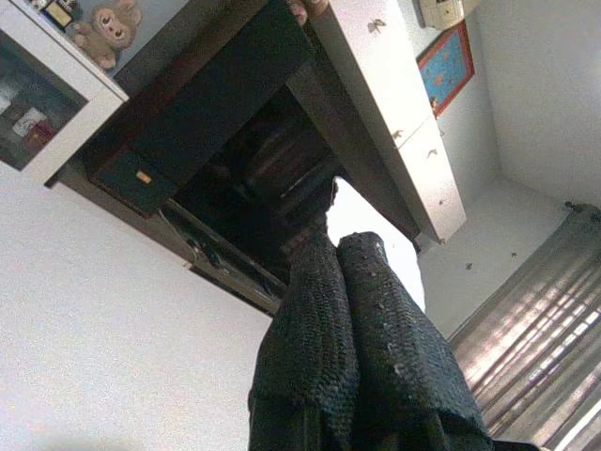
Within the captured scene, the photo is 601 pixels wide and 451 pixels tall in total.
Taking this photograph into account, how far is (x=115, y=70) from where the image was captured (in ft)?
3.717

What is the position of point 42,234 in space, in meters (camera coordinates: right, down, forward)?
(-0.331, 0.011, 0.479)

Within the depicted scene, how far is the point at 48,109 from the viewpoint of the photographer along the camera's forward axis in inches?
36.36

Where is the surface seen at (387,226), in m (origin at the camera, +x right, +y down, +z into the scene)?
(0.030, 0.000, 0.137)

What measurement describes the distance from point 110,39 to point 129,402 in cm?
106.5

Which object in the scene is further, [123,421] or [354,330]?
[123,421]

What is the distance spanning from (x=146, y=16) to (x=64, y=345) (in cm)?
106.8

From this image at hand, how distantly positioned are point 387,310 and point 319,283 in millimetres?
13

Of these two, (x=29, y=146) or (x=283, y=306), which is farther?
(x=29, y=146)

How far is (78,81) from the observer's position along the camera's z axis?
0.912 meters

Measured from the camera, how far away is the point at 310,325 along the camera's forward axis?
0.201 feet

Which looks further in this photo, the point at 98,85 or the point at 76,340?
the point at 98,85

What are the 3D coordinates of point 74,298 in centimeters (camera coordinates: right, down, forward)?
(-25.3, 8.0, 41.8)

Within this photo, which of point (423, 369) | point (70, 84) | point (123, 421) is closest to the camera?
point (423, 369)

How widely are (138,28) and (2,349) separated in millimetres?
1084

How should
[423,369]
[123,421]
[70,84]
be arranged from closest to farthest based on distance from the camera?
1. [423,369]
2. [123,421]
3. [70,84]

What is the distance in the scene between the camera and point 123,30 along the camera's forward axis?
1078mm

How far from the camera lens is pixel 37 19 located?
0.822 m

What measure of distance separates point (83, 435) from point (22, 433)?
0.143ft

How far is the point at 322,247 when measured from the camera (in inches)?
3.18

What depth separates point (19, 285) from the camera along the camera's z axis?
0.366m

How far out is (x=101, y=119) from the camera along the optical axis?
3.213 ft
